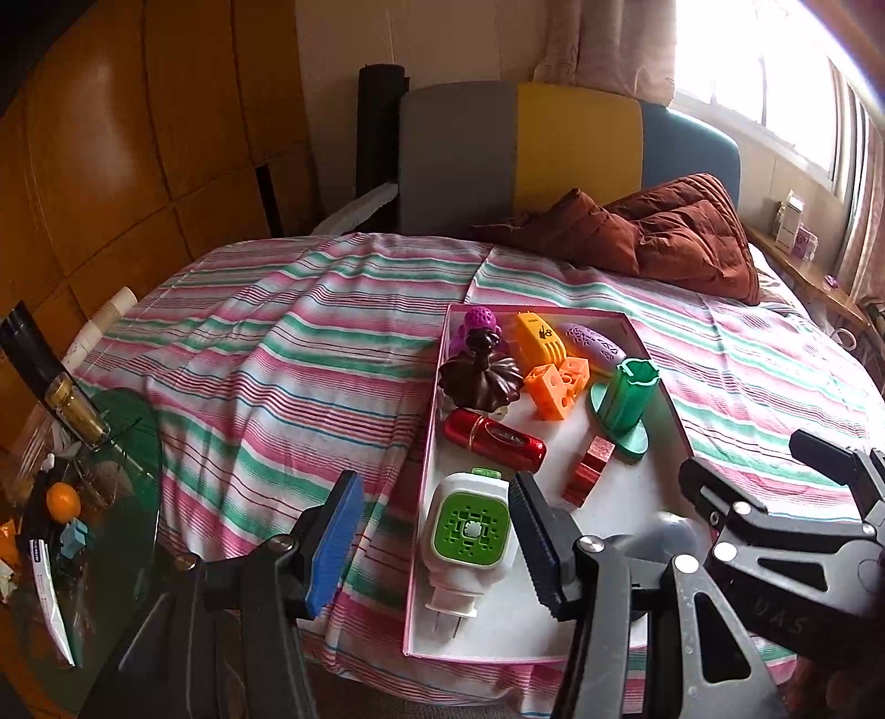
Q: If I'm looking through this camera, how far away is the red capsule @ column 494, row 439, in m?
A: about 0.219 m
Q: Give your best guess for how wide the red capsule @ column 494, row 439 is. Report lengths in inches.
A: about 1.0 in
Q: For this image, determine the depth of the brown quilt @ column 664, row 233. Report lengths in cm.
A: about 42.5 cm
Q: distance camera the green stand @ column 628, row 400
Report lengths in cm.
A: about 21.3 cm
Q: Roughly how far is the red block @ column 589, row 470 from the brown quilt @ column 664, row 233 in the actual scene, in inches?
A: about 18.9 in
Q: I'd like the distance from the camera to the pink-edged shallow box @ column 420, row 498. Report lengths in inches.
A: about 7.4 in
